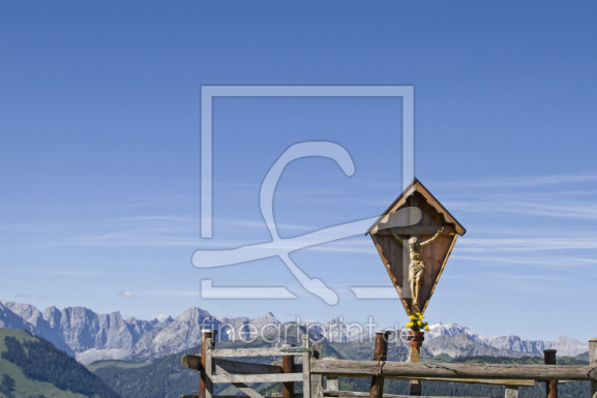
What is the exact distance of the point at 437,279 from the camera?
2099 cm

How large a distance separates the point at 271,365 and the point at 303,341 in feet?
7.81

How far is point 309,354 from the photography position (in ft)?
56.2

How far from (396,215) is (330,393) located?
22.0 feet

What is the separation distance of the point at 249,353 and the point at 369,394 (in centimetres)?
394

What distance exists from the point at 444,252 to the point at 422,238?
0.87 m

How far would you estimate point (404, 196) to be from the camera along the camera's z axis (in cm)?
2112

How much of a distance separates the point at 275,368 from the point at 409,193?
7.27 m

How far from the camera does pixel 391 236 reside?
2133 cm

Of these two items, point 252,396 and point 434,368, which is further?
point 252,396

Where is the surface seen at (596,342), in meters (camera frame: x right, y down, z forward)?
(7.26, 3.51, 14.93)

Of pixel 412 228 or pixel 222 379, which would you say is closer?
pixel 222 379

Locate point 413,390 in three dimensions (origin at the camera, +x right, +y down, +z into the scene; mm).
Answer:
(3497, 5830, 18697)

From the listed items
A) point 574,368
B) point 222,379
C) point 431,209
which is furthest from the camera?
point 431,209

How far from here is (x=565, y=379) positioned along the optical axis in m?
15.3

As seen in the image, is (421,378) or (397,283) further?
(397,283)

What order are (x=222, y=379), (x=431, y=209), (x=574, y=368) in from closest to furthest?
(x=574, y=368) < (x=222, y=379) < (x=431, y=209)

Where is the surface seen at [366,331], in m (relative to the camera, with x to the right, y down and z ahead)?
(2.37, 4.60, 21.41)

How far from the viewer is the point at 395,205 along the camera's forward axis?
21207mm

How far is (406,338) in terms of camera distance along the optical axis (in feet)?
69.7

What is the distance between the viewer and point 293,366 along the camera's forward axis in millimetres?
18383

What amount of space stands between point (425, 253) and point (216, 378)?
8179 millimetres

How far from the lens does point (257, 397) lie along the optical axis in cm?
1798
